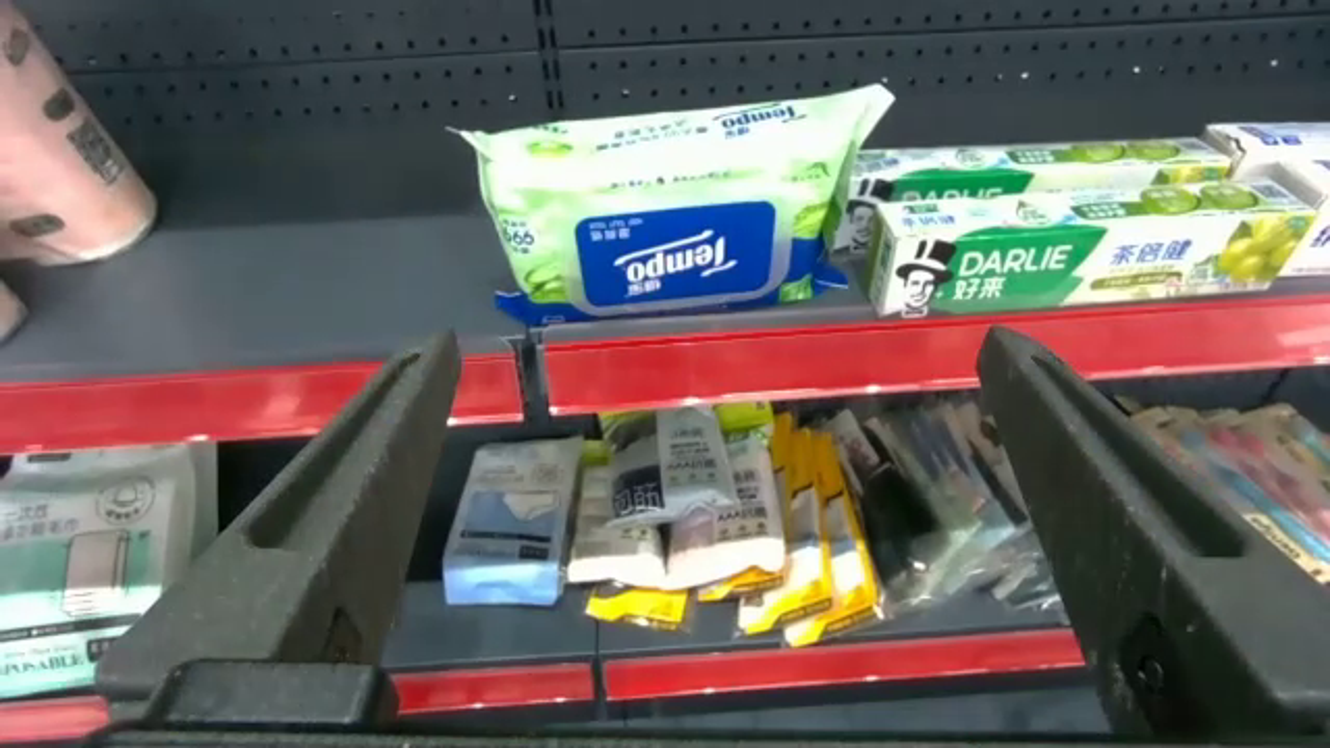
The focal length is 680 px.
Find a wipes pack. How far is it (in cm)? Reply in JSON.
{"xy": [666, 208], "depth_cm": 32.6}
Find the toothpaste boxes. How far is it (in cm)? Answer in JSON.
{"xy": [1081, 237], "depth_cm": 34.8}
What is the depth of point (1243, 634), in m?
0.067
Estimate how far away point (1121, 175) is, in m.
0.381
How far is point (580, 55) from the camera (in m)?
0.541
